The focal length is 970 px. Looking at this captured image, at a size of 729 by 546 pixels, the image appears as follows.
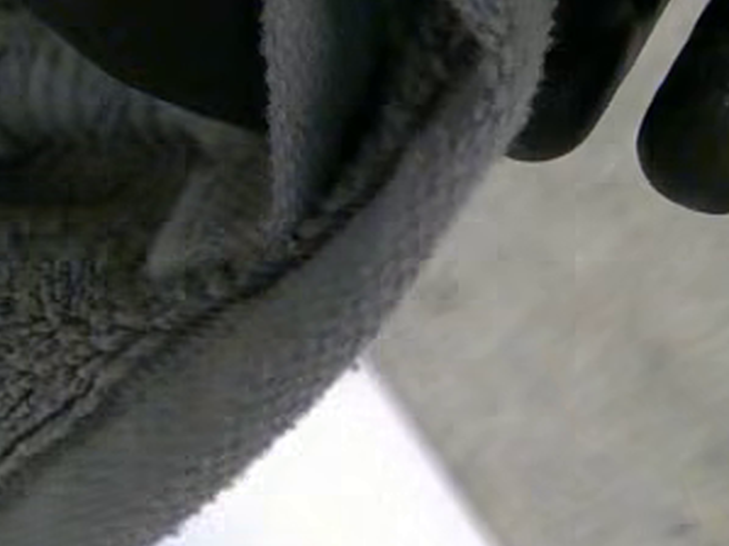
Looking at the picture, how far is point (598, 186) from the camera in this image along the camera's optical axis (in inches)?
22.06

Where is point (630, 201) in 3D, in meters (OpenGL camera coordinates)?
(0.154, 0.042, -0.550)

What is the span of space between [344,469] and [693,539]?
21.7 cm

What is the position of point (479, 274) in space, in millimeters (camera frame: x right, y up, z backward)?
(74, 0, -616)

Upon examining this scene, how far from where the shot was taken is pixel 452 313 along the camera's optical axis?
62.7 cm

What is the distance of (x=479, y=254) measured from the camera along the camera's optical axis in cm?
61.5

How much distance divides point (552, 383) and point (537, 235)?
0.093 meters

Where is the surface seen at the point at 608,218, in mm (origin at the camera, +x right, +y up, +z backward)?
(143, 32, -558)

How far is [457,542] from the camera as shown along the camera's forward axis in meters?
0.569

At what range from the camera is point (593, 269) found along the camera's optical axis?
0.567m

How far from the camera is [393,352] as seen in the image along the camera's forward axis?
645 mm

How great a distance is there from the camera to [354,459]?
54.3cm

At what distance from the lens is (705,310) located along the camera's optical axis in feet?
1.775

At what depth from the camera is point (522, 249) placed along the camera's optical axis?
593mm
